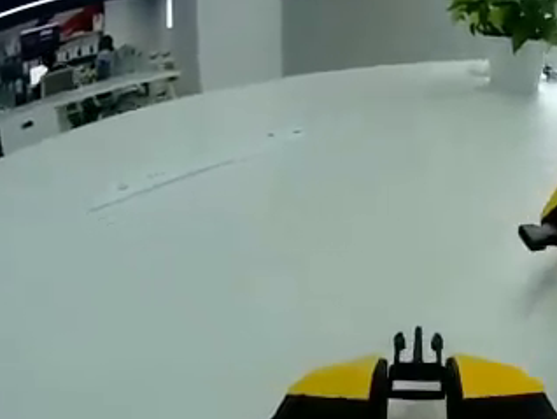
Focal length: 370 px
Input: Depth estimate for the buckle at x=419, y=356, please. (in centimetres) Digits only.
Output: 12.1
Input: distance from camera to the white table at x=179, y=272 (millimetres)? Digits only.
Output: 230
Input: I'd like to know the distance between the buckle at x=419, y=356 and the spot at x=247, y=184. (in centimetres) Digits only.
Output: 24.4
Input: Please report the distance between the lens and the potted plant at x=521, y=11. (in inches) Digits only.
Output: 22.5
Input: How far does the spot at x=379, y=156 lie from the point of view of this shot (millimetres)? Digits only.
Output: 366
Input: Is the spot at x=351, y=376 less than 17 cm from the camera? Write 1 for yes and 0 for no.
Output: 1
